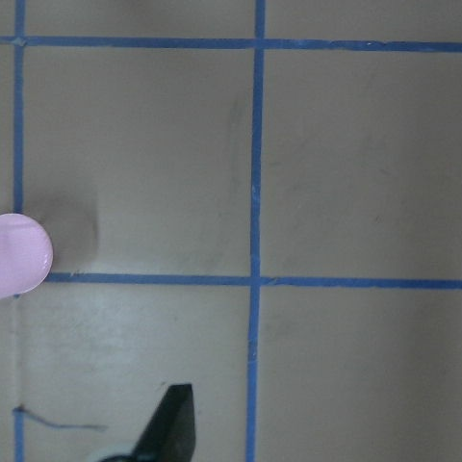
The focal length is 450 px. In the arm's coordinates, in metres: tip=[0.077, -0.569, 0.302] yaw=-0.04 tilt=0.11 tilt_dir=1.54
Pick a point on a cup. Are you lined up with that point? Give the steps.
Cup: pixel (12, 255)
Spot straight below the gripper: (307, 286)
Gap right in the image ≈ -0.261 m
Gap up in the image ≈ 0.042 m
Image right, in the arm's axes = (cos(yaw), sin(yaw)) = (cos(-0.04), sin(-0.04)) = (0.999, -0.040)
Image up, in the arm's axes = (-sin(yaw), cos(yaw)) = (0.040, 0.999)
Move = gap right × image right + gap up × image up = -0.261 × (0.999, -0.040) + 0.042 × (0.040, 0.999) = (-0.259, 0.052) m
Goal = tip + move = (0.077, -0.569) + (-0.259, 0.052) = (-0.182, -0.517) m
Distance to move = √((-0.259)² + 0.052²) = 0.264 m
Lined up (within 0.02 m)? 0.264 ≥ 0.02, so no
